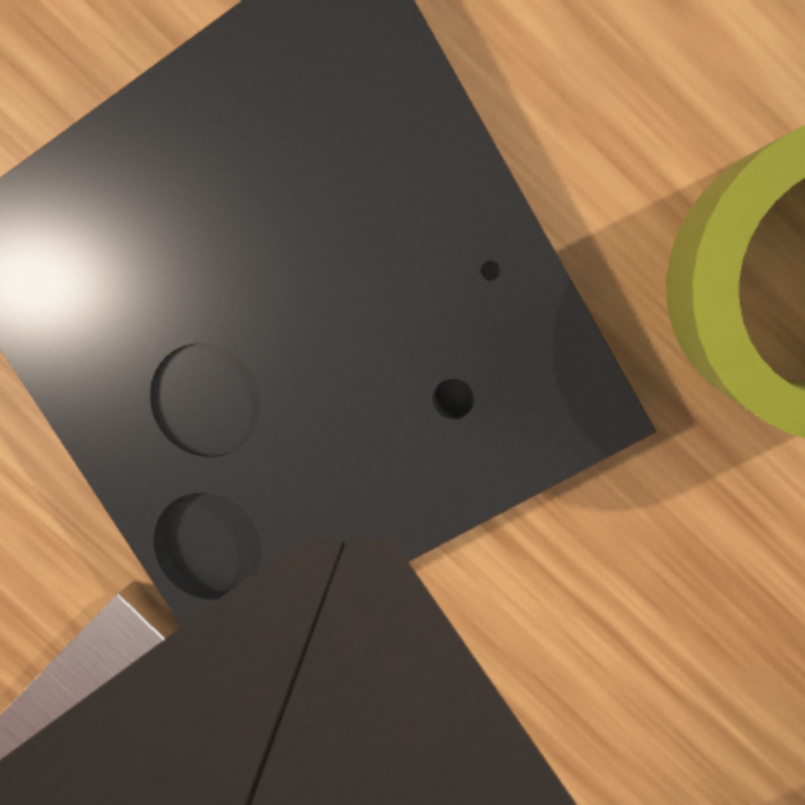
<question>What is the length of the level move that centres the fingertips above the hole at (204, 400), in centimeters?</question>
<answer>Roughly 9.7 cm</answer>
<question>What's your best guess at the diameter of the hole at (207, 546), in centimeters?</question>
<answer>Roughly 4.7 cm</answer>
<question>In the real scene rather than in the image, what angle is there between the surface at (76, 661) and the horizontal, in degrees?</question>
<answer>Roughly 0°</answer>
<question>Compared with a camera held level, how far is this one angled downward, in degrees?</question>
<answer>Roughly 76°</answer>
